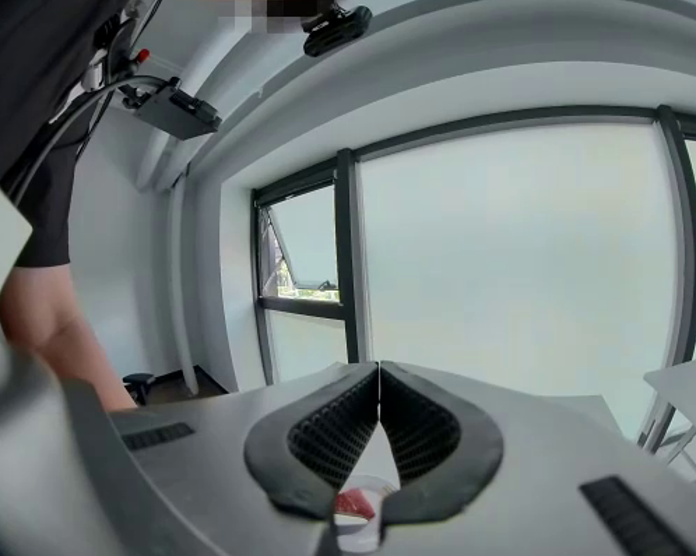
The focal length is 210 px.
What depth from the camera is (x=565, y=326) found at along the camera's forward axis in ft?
1.993

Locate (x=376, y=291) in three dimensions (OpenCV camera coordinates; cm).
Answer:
(15.0, 7.2, 110.8)

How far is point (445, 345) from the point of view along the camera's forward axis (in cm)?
93.0

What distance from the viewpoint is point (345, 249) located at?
3.541 feet

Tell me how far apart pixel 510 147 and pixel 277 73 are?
1045mm

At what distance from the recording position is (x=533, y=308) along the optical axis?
2.246 ft

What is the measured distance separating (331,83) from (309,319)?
133.9 cm

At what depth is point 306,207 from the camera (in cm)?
136.1

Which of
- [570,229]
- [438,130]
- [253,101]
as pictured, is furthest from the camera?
[253,101]

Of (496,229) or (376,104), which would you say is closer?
(376,104)

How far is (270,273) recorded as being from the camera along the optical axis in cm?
166.7

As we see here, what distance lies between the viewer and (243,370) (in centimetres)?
153.8

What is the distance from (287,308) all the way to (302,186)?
0.809 meters

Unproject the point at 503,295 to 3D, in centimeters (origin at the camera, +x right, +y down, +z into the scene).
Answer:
(65.1, 8.6, 75.2)

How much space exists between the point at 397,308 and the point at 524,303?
0.591m

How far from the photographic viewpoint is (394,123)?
2.532ft

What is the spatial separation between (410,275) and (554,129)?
3.136 ft

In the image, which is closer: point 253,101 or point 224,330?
point 253,101

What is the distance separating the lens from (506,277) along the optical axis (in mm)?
738

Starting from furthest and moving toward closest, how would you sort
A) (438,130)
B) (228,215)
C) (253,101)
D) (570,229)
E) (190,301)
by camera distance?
(190,301)
(228,215)
(253,101)
(438,130)
(570,229)

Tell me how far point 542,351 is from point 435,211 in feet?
2.620

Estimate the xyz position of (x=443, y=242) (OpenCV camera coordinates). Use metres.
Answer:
(0.428, -0.157, 0.876)

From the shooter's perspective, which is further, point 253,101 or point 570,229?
point 253,101
